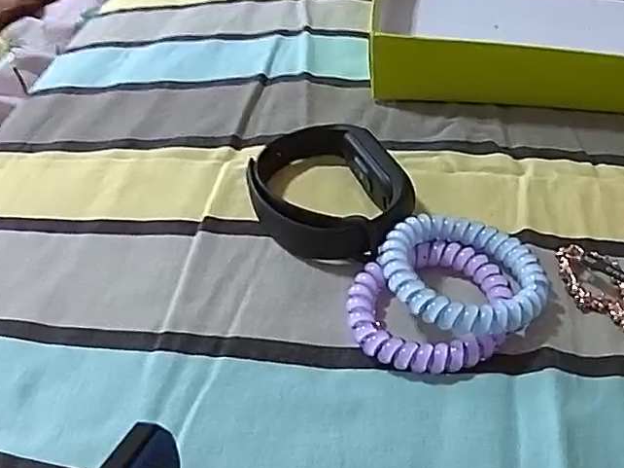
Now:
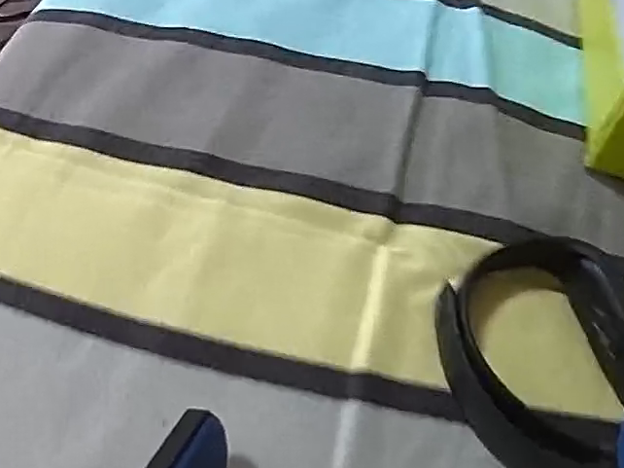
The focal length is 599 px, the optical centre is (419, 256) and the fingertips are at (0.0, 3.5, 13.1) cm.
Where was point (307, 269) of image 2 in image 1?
[179, 179]
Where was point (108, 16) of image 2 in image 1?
[73, 86]
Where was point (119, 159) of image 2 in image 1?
[79, 152]
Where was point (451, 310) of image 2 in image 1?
[251, 172]
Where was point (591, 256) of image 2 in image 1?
[350, 131]
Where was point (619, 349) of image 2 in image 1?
[369, 177]
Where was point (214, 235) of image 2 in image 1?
[128, 174]
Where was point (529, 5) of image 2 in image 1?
[349, 22]
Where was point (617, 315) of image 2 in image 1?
[365, 158]
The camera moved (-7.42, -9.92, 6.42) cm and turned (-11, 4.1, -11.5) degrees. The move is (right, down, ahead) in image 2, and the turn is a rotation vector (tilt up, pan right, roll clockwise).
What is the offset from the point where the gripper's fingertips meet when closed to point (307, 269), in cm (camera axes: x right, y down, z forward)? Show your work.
In image 1: (179, 179)
Lens distortion: large, but it mostly cancels out here
Without the rotation = (179, 179) rotated by (11, -4.1, 11.5) degrees = (148, -2)
Disparity in y = -2 - 269 = -271 px
Pixels from centre = -2 - 256 = -258 px
Depth = (focal length × move down - pixels from centre × move ahead) / disparity = (599 × (-9.92) - (-258) × 6.42) / (-271) = (-5942.08 - (-1656.36)) / (-271) = -4285.72 / (-271) = 15.8 cm
Right of the camera = (x - centre x) × depth / focal length = (307 - 419) × 15.8 / 599 = -3.0 cm
Down from the camera = (y - centre y) × depth / focal length = (269 - 256) × 15.8 / 599 = 0.3 cm
Offset = (right, down, depth) - fingertips = (-3.0, 0.3, 15.8) - (0.0, 3.5, 13.1) = (-3.0, -3.2, 2.7) cm
Would the fingertips close on that exact spot? no
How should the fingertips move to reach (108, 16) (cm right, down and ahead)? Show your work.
In image 1: (73, 86)
Lens distortion: too large to triangulate
Estimated depth ≈ 18.3 cm
Right of the camera ≈ -11.3 cm
Down from the camera ≈ -8.7 cm
Offset = (right, down, depth) - fingertips = (-11.3, -8.7, 18.3) - (0.0, 3.5, 13.1) = (-11.3, -12.2, 5.2) cm
Would the fingertips close on that exact spot? no
